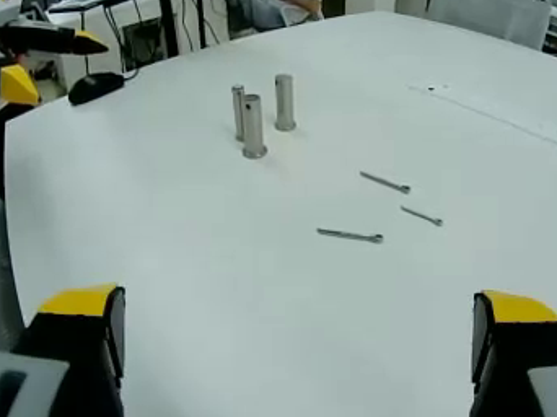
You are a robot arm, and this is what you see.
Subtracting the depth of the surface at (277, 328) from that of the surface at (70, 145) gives 0.18 m.
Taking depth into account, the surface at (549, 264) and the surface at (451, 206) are 0.11 m apart.
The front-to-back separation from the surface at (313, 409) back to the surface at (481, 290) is 0.05 m.
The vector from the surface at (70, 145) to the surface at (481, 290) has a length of 0.48 m.
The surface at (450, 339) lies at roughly 0.19 m from the camera.
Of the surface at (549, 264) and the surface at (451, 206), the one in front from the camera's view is the surface at (549, 264).
